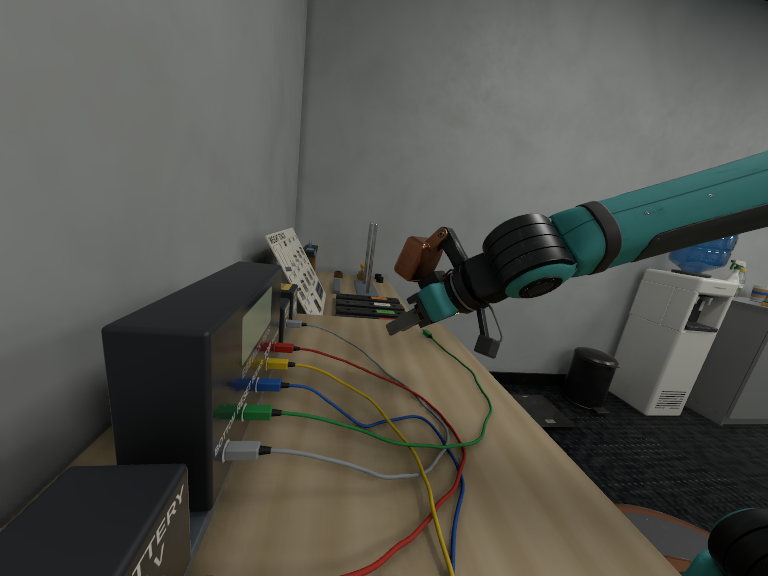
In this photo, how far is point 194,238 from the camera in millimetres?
467

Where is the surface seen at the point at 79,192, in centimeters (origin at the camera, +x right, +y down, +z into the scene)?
(-27.9, -8.8, 25.4)

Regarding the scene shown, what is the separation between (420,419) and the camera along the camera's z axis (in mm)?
387

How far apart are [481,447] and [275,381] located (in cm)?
27.3

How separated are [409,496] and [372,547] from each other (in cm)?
5.9

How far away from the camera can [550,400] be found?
1.939 meters

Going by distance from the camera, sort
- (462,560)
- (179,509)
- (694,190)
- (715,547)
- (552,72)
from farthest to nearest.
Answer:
1. (552,72)
2. (715,547)
3. (694,190)
4. (462,560)
5. (179,509)

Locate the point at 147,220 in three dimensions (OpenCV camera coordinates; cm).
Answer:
(-29.7, -8.5, 34.8)

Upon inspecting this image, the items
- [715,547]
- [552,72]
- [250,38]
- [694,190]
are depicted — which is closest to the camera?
[694,190]

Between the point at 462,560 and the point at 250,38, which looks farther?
the point at 250,38

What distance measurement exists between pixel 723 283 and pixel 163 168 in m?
2.708

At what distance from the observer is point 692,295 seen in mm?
1692

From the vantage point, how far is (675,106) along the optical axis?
5.673 feet

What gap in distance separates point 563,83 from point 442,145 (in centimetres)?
78.7

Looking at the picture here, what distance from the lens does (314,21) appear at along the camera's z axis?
1335mm

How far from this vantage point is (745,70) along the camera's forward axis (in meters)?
1.740

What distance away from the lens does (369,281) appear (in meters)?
1.237

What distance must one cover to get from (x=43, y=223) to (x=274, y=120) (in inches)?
33.57

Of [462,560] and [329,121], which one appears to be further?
[329,121]

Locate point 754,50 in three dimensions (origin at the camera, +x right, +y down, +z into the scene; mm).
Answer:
(2296, -1472, 1716)

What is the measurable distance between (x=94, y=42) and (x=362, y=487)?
19.38 inches

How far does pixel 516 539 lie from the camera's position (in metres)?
0.250
